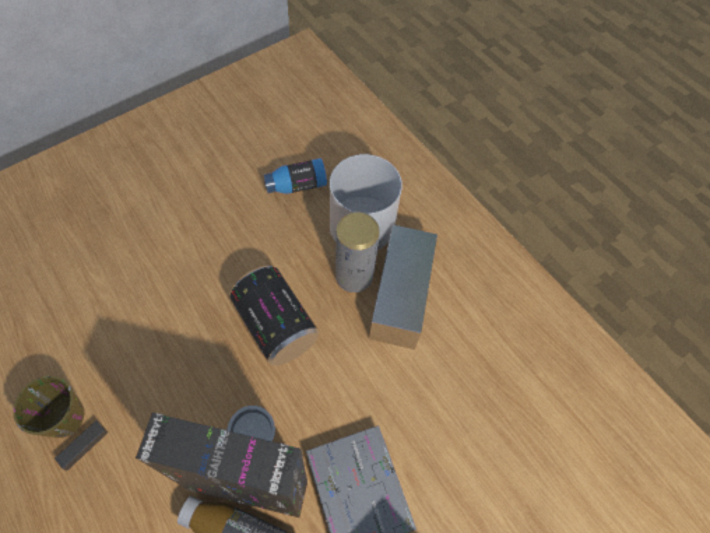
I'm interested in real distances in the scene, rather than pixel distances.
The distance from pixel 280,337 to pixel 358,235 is 15.5 centimetres.
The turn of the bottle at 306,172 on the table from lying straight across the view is 16°.
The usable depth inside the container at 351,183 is 10.2 centimetres.
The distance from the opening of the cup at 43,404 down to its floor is 5.9 centimetres.
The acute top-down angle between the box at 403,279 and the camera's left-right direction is 78°.
